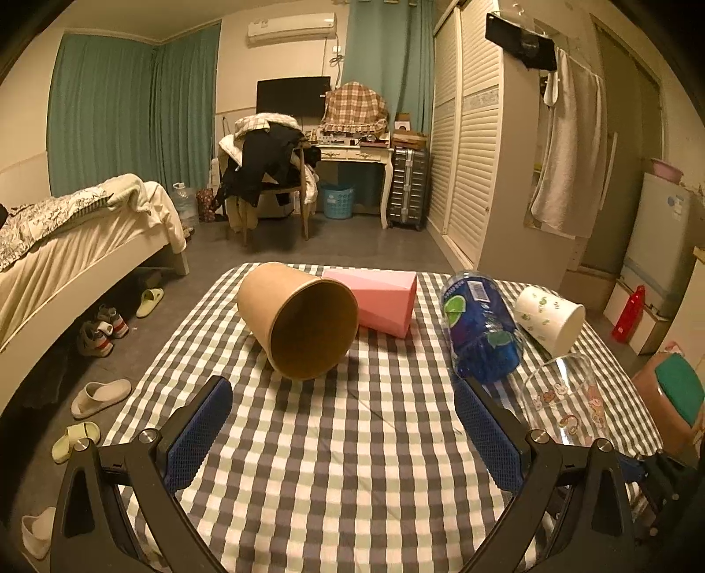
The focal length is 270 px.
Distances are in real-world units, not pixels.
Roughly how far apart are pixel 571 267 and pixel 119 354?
2.351 metres

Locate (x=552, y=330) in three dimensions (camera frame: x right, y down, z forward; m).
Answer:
(0.212, 0.029, 0.214)

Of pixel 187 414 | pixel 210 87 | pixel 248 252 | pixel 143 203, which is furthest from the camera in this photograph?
pixel 210 87

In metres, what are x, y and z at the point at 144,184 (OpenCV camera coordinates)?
(-1.005, -0.592, 1.011)

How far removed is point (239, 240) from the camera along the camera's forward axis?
193.8cm

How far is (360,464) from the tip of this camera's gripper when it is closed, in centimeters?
7.9

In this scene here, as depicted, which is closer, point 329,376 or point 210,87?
point 329,376

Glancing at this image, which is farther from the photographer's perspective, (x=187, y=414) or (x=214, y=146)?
(x=214, y=146)

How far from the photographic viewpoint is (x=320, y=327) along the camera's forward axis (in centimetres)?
25.9

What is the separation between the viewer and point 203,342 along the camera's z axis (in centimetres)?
24.8

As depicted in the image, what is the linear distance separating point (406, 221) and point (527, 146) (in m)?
1.403

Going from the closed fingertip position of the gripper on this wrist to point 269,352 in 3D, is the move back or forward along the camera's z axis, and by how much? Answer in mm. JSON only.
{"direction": "forward", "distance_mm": 55}

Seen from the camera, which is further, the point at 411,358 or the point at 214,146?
the point at 214,146

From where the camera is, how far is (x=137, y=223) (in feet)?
3.163

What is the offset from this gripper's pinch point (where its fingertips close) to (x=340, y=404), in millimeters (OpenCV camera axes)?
(-1, 47, 73)

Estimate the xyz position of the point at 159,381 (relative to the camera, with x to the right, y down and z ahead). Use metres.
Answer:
(-0.166, 0.073, 0.198)

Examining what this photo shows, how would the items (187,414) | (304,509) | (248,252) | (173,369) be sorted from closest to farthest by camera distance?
(187,414)
(304,509)
(173,369)
(248,252)

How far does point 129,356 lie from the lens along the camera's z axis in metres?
0.848

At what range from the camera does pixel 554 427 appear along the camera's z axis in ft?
0.554

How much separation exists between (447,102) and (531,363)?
87.46 inches

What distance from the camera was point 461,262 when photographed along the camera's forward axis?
4.798ft

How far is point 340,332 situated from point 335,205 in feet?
7.583

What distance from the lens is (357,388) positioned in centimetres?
21.8

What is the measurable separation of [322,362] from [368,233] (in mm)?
2027

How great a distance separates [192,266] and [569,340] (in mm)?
1830

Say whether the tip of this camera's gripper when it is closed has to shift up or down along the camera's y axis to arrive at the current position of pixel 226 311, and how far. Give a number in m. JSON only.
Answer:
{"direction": "up", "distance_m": 0.023}

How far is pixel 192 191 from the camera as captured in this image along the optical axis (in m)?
2.215
